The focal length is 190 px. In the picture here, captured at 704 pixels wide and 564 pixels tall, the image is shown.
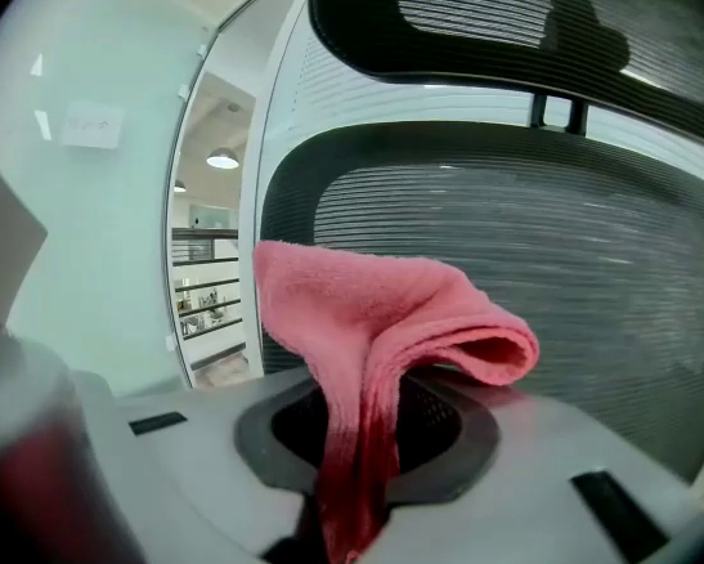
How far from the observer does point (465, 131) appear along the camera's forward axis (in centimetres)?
11.2

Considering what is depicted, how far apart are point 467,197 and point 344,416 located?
150 millimetres

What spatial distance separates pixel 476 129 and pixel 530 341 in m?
0.157

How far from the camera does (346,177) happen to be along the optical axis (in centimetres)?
15.3

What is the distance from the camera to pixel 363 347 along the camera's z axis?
8.6 centimetres

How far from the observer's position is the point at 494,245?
111 millimetres

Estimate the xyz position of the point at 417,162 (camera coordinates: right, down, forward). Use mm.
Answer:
(50, -92, 128)

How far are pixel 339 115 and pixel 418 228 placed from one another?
0.856 ft

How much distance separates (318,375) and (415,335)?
0.143ft

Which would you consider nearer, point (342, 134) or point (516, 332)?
point (516, 332)

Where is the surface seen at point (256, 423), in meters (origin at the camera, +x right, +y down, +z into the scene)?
(-0.030, 0.044, 0.052)

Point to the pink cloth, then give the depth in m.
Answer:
(382,313), 0.086 m

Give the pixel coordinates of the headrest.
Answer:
(524, 17)

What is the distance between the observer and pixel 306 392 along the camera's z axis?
7.4cm

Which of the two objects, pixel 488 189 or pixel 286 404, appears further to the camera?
pixel 488 189

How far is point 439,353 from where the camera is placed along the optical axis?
7.7cm

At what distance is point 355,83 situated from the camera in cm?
22.3

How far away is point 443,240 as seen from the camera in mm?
126

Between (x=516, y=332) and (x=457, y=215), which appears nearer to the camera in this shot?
(x=516, y=332)
